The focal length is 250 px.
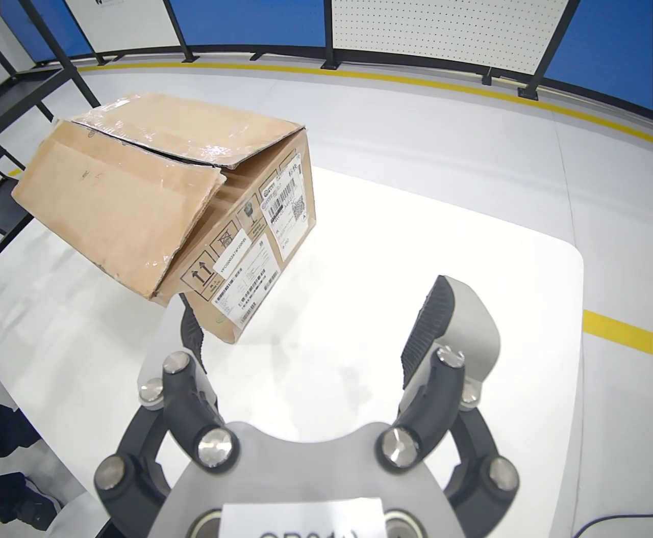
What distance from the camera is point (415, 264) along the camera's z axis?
0.35 m

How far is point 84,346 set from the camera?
33.0 centimetres

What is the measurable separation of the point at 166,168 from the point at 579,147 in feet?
6.79

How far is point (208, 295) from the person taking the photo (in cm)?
24.4

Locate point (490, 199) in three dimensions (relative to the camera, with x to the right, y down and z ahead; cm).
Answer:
(84.4, -33.1, 117.5)

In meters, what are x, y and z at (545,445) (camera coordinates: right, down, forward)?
(0.238, 0.188, 0.237)

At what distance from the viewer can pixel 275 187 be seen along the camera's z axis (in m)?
0.27

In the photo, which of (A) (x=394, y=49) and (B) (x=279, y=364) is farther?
(A) (x=394, y=49)

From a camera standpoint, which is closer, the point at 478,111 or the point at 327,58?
the point at 478,111

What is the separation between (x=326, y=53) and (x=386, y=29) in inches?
21.35

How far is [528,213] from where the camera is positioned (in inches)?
43.99

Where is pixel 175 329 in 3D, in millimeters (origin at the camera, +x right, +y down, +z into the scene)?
(-54, 24, 92)

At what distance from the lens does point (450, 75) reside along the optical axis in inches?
69.06

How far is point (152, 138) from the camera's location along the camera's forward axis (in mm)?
262

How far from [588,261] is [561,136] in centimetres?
91.3

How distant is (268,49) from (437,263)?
9.053 ft

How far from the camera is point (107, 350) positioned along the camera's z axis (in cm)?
32.5

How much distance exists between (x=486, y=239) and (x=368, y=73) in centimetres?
219.7

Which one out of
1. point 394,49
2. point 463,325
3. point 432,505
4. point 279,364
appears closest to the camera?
point 432,505

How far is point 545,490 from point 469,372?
0.29 meters

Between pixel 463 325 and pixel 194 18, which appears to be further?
pixel 194 18

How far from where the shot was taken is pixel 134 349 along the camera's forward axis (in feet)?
1.06

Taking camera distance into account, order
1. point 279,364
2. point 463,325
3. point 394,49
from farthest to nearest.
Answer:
point 394,49
point 279,364
point 463,325
